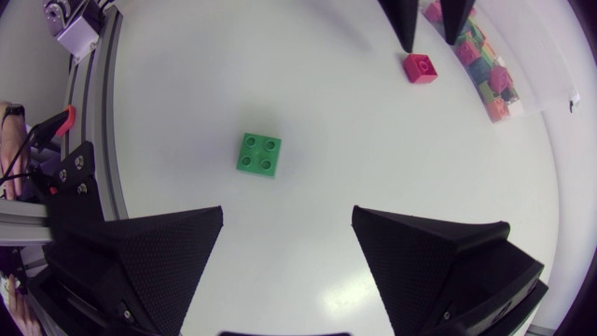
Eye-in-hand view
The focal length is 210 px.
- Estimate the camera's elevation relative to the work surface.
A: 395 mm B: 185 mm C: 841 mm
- B
